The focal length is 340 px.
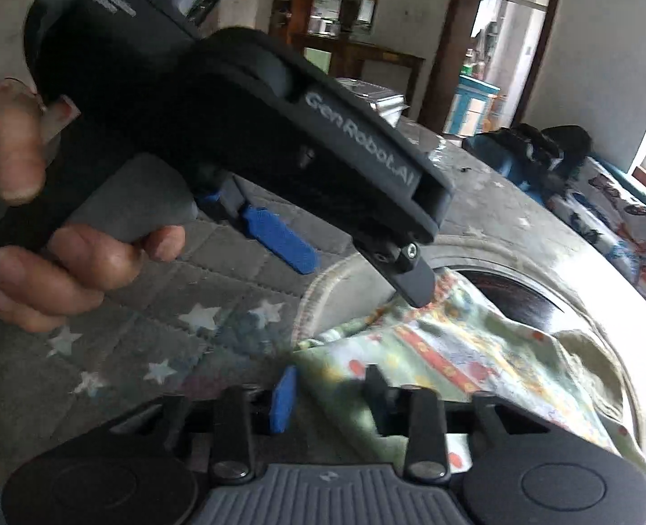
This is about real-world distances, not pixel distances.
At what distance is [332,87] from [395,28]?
301.5cm

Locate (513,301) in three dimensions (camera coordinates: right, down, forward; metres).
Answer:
(0.164, 0.031, 0.254)

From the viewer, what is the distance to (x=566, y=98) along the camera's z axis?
1417mm

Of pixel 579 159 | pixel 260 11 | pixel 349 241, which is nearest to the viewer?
pixel 349 241

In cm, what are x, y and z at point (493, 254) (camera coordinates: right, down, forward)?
(17.0, -1.0, 30.3)

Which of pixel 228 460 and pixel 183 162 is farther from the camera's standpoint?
pixel 183 162

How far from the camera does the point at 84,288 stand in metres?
0.095

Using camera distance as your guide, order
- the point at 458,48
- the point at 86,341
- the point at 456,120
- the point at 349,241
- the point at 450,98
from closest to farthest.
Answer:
the point at 86,341, the point at 349,241, the point at 458,48, the point at 450,98, the point at 456,120

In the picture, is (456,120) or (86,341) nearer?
(86,341)

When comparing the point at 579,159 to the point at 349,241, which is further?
the point at 579,159

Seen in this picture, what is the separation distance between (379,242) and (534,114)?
220.1 cm

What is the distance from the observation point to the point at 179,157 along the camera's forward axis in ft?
0.306

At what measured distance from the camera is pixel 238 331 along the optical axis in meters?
0.186

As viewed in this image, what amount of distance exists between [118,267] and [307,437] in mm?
113

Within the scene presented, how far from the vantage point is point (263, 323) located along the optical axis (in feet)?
0.634

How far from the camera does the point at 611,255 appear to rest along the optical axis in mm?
1094

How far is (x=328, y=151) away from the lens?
7.7 centimetres

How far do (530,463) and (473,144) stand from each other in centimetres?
147.7

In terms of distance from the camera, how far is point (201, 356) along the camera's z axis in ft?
0.555

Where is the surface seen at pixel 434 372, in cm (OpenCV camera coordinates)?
(6.2, 6.0, 17.2)

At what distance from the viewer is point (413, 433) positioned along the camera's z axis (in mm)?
67

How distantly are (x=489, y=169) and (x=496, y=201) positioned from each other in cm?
14.0

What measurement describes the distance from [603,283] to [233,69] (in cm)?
46.0
